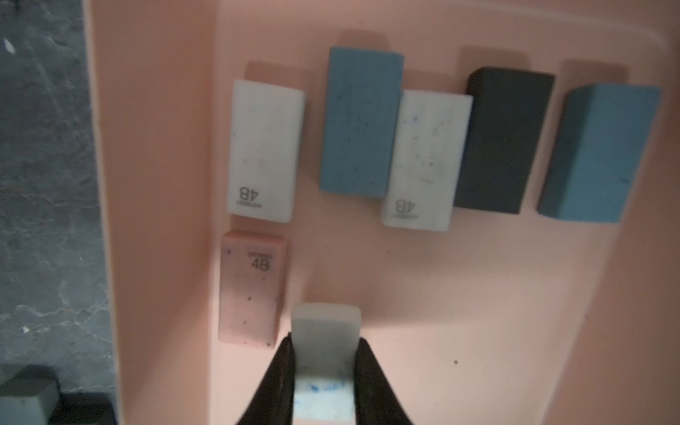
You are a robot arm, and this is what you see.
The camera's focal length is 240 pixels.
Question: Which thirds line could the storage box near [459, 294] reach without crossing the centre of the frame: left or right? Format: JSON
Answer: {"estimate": "right"}

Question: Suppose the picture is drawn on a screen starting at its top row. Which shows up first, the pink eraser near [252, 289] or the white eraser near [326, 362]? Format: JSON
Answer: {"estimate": "the pink eraser"}

